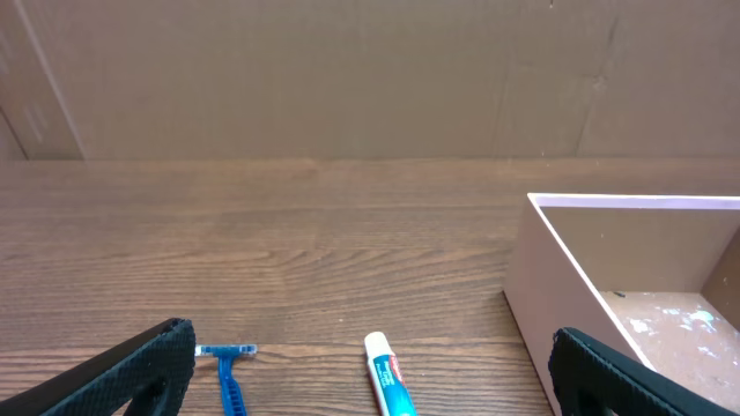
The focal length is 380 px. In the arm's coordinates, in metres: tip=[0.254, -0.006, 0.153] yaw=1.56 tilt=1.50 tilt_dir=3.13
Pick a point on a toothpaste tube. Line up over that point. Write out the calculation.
Toothpaste tube: pixel (390, 376)
Spot straight below the gripper: below the picture
Offset right in the picture ≈ 0.017 m
Offset up in the picture ≈ 0.091 m
Picture right, in the arm's axes = (cos(yaw), sin(yaw)) = (cos(1.56), sin(1.56)) = (0.011, 1.000)
Picture up, in the arm's axes = (-sin(yaw), cos(yaw)) = (-1.000, 0.011)
Move = offset right × picture right + offset up × picture up = 0.017 × (0.011, 1.000) + 0.091 × (-1.000, 0.011) = (-0.091, 0.018) m
New position = tip + move = (0.254, -0.006) + (-0.091, 0.018) = (0.163, 0.012) m
Length of the move = √((-0.091)² + 0.018²) = 0.093 m
Lined up to begin with (within 0.02 m)? 0.093 ≥ 0.02, so no
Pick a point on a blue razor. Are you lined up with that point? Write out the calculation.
Blue razor: pixel (232, 376)
Spot straight below the gripper: below the picture
Offset right in the picture ≈ -0.094 m
Offset up in the picture ≈ 0.106 m
Picture right, in the arm's axes = (cos(yaw), sin(yaw)) = (cos(1.56), sin(1.56)) = (0.011, 1.000)
Picture up, in the arm's axes = (-sin(yaw), cos(yaw)) = (-1.000, 0.011)
Move = offset right × picture right + offset up × picture up = -0.094 × (0.011, 1.000) + 0.106 × (-1.000, 0.011) = (-0.107, -0.093) m
New position = tip + move = (0.254, -0.006) + (-0.107, -0.093) = (0.147, -0.099) m
Length of the move = √((-0.107)² + (-0.093)²) = 0.142 m
Lined up (within 0.02 m)? 0.142 ≥ 0.02, so no
